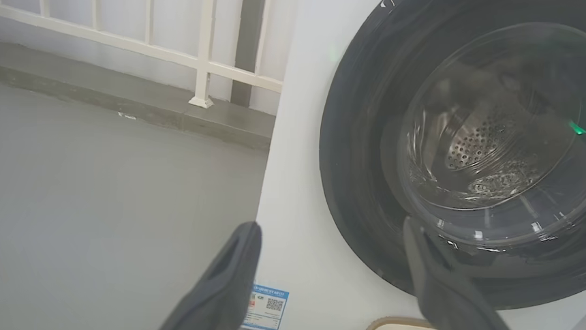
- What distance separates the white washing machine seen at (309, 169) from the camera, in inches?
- Roughly 17.7 inches from the viewpoint.
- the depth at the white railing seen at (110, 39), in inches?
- That's 52.4 inches.
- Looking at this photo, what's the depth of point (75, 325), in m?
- 0.585 meters from the camera.
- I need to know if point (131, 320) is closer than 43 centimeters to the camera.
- No.
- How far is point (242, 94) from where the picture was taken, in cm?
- It's 138.4 centimeters away.
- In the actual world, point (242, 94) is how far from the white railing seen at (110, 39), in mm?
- About 491 millimeters, straight-line.
